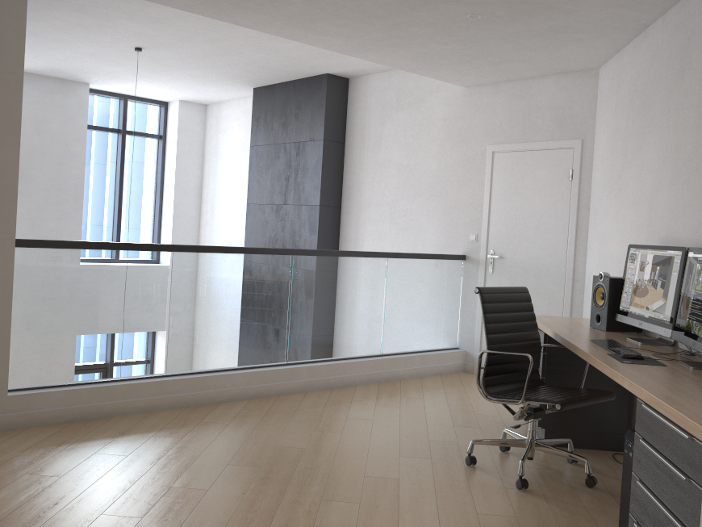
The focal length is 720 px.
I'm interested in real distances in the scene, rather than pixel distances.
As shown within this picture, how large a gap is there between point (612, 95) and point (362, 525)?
381cm

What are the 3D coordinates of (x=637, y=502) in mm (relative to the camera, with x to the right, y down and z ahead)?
(1044, 869, 2627)

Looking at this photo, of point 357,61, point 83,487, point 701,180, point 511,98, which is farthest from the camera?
point 357,61

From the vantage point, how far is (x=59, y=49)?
24.8 ft

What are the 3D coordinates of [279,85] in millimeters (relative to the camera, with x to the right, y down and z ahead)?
(-865, -2150, 8616)

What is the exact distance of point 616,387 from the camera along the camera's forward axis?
4.43 meters

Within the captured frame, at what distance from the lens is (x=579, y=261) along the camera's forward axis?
19.3 feet

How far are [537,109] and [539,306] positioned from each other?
1713mm

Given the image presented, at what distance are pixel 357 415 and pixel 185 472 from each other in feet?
5.21

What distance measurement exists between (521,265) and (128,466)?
12.7ft

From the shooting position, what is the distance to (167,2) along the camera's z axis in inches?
185

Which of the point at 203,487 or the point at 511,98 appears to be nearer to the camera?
the point at 203,487

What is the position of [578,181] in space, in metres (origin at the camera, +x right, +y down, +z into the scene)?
(1.88, -0.67, 5.90)

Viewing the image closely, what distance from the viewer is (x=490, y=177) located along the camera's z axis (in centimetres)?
658

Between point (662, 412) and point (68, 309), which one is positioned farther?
point (68, 309)

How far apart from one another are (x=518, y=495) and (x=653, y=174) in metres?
2.13

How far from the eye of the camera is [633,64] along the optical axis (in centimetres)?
490

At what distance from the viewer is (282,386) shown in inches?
213

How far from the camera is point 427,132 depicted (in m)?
7.20

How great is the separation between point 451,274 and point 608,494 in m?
3.24

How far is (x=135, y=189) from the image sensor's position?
34.3 ft

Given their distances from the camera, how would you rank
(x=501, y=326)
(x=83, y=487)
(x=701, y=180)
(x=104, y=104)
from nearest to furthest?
(x=83, y=487) → (x=701, y=180) → (x=501, y=326) → (x=104, y=104)

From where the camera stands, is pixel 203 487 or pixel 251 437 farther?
pixel 251 437
